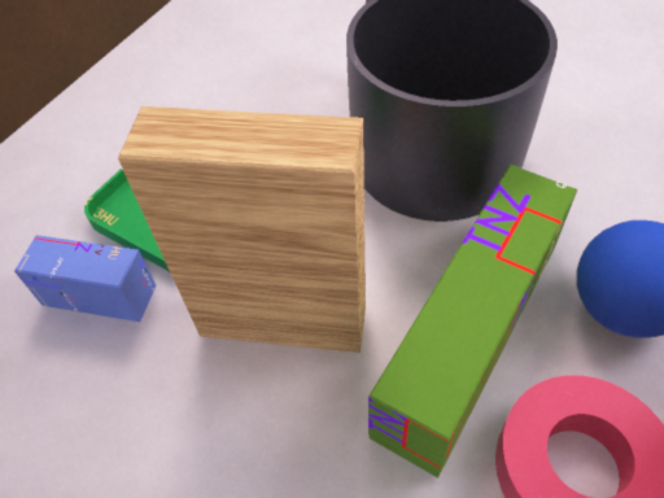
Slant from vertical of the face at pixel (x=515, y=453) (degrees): 90
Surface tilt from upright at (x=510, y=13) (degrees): 0
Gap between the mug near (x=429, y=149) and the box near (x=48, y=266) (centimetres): 12.1
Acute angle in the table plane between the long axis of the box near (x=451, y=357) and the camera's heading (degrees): 36
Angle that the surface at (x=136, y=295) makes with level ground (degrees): 90
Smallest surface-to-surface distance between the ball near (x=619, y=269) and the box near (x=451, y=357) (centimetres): 1.3
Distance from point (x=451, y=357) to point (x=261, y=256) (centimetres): 8.1
